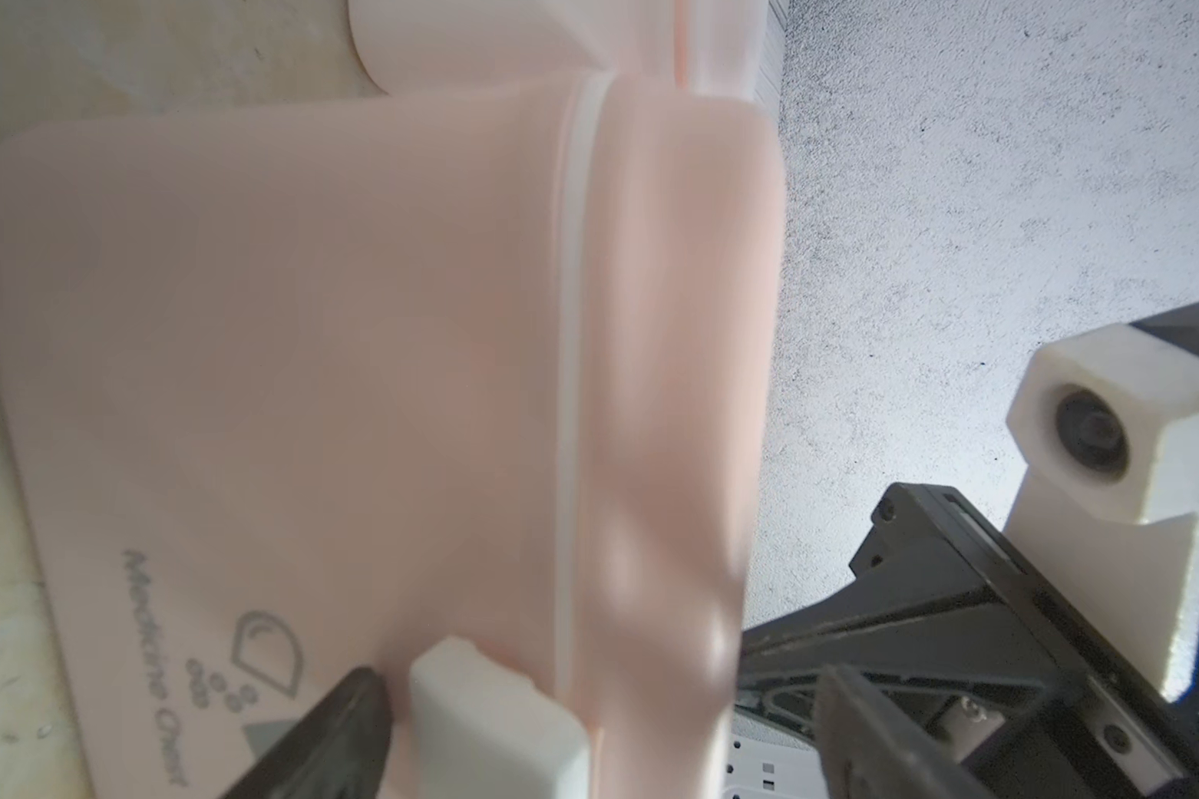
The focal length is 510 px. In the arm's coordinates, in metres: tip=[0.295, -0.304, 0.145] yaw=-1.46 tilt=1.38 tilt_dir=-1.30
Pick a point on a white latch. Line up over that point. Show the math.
White latch: pixel (495, 728)
Going straight down, the gripper lands at: (165, 605)
Gap right in the picture ≈ -0.021 m (measured parallel to the ground, though from here the point appears right of the landing spot)
Gap up in the picture ≈ 0.010 m (measured parallel to the ground, though from here the point appears below the landing spot)
Picture right, in the arm's axes = (cos(yaw), sin(yaw)) = (cos(-1.46), sin(-1.46)) = (0.111, -0.994)
Picture up, in the arm's axes = (-sin(yaw), cos(yaw)) = (0.994, 0.111)
Move = gap right × picture right + gap up × picture up = -0.021 × (0.111, -0.994) + 0.010 × (0.994, 0.111) = (0.008, 0.022) m
New position = tip + move = (0.295, -0.304) + (0.008, 0.022) = (0.303, -0.282) m
Distance to move = √(0.008² + 0.022²) = 0.023 m
Lined up to begin with (within 0.02 m)? 0.023 ≥ 0.02, so no
